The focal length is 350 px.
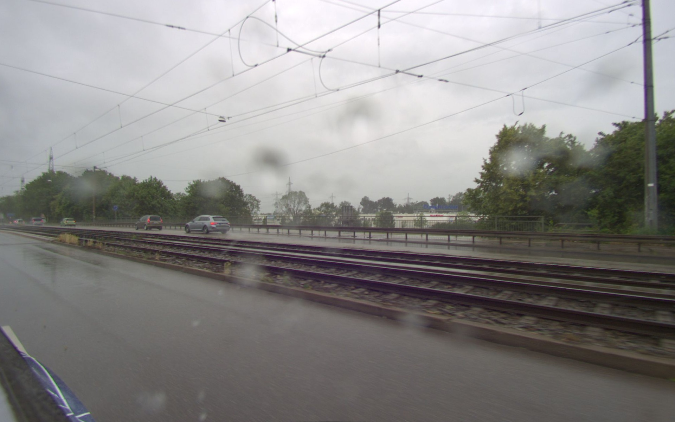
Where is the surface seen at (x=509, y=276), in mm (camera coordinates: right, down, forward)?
(3808, 1390, 7525)

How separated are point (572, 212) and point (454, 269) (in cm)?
2256

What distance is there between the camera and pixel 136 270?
1008 centimetres

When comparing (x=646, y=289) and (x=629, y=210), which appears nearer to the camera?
(x=646, y=289)

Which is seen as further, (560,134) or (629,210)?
(560,134)

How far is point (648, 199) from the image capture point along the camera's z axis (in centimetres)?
1813

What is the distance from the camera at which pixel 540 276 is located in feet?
27.1

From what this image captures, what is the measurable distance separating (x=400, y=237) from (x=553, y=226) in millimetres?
9876

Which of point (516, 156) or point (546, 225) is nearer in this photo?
point (546, 225)

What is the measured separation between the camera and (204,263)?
33.1 ft

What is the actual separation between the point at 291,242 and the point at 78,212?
3118 inches

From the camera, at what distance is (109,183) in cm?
7957

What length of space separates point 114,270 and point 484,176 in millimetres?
23783

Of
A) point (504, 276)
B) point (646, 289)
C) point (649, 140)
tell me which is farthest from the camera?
point (649, 140)

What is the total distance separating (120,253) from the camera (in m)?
14.2

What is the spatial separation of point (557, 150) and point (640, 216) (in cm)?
573

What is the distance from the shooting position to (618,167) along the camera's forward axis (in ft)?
62.8

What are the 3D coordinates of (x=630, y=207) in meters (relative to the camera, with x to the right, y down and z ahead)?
(16.17, -0.13, 19.02)

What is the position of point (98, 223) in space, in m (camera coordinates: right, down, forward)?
(-49.50, 2.79, 74.32)

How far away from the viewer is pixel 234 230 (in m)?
26.8

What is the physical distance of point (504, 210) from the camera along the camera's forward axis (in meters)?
22.6

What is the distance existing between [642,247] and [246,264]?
609 inches

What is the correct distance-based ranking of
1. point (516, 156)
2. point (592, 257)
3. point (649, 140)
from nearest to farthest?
point (592, 257) < point (649, 140) < point (516, 156)
